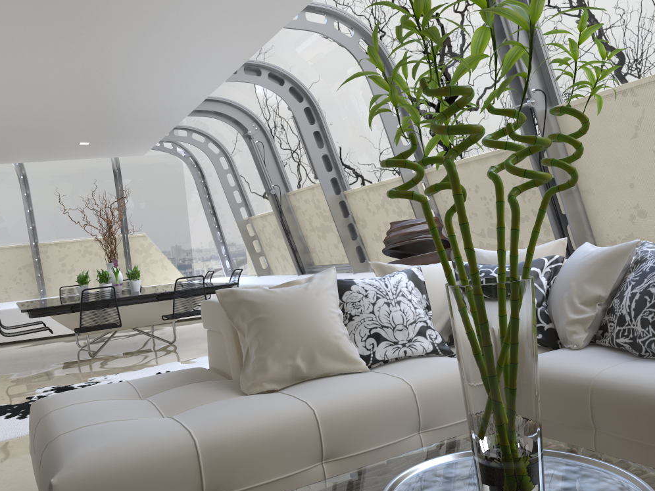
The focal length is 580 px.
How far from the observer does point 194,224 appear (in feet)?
36.8

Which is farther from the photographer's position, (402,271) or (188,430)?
(402,271)

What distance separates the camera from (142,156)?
10.5 metres

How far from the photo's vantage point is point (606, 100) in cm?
393

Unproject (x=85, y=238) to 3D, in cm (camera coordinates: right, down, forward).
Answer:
(-443, -12, 1065)

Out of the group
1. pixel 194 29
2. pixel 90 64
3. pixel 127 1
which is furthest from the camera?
pixel 90 64

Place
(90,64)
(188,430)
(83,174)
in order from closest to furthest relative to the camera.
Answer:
(188,430), (90,64), (83,174)

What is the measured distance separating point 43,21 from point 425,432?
12.6 feet

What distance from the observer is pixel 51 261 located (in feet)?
34.8

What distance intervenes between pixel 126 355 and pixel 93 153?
11.1 ft

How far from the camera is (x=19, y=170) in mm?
10035

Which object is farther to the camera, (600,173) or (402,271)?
(600,173)

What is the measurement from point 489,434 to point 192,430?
3.73 ft

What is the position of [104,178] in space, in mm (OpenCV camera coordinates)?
(-4030, -1214, 10559)

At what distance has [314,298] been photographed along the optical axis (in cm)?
271

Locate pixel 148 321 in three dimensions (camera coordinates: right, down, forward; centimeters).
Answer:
(-231, 97, 751)

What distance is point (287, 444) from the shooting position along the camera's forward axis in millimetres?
2097

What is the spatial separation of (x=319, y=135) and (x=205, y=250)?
5.10 meters

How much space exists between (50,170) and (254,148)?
438cm

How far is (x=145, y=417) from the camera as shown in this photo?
7.65 ft

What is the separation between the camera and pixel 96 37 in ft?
15.0

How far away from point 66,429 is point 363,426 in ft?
3.71

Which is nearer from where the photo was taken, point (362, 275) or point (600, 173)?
point (600, 173)
